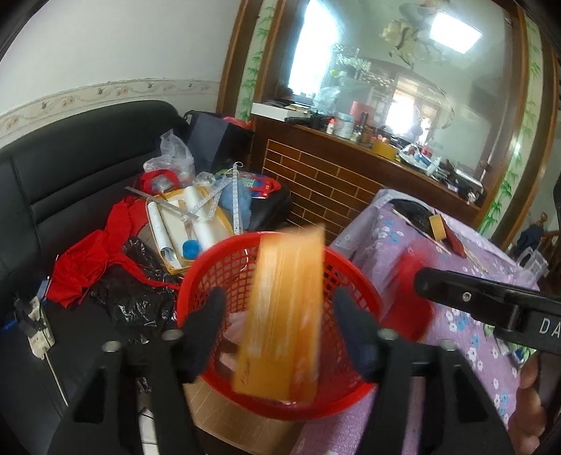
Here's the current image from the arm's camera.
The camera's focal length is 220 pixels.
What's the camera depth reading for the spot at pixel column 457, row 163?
about 78.9 cm
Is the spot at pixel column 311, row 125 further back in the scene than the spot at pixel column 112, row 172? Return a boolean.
true
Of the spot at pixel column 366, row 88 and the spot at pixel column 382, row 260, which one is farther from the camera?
the spot at pixel column 366, row 88
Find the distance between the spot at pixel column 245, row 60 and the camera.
about 101.0 cm
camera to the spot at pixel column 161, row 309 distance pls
about 47.5 cm
